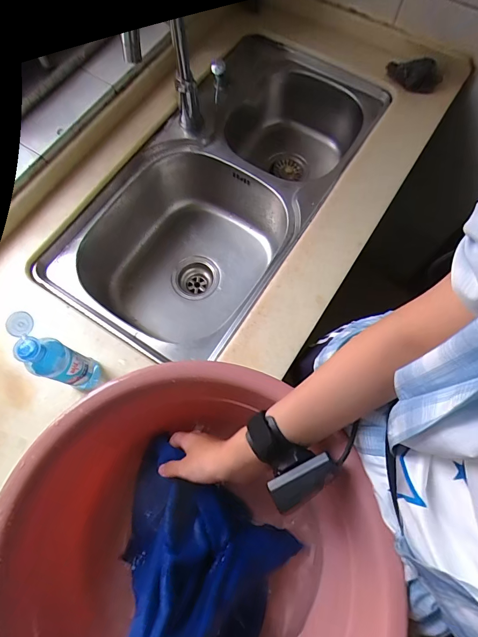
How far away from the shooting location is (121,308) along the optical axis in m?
0.83

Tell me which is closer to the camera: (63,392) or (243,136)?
(63,392)

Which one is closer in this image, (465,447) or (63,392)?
(465,447)

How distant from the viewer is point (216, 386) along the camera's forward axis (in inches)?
16.65

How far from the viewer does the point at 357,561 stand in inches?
14.98

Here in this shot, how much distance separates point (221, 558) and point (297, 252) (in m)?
0.48

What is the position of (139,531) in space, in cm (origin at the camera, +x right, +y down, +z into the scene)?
(-13.1, 28.3, 48.0)

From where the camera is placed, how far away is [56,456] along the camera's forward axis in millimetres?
396

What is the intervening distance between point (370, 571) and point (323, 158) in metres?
0.96

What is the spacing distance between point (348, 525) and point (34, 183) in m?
0.78

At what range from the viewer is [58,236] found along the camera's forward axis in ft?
2.29

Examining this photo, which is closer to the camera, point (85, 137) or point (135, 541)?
point (135, 541)

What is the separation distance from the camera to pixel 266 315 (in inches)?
24.08

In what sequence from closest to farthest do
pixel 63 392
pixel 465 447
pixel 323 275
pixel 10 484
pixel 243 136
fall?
1. pixel 465 447
2. pixel 10 484
3. pixel 63 392
4. pixel 323 275
5. pixel 243 136

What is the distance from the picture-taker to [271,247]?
0.90m

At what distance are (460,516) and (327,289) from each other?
423 mm

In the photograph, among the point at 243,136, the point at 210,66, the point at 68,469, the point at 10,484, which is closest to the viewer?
the point at 10,484

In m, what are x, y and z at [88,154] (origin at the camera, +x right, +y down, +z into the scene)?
(-0.295, -0.321, 0.711)

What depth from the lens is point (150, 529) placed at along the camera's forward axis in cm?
47.1

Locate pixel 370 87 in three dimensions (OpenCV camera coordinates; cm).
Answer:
(31.6, -55.2, 86.7)

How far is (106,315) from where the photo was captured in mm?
654

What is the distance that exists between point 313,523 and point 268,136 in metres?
0.96

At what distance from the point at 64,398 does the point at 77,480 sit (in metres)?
0.15
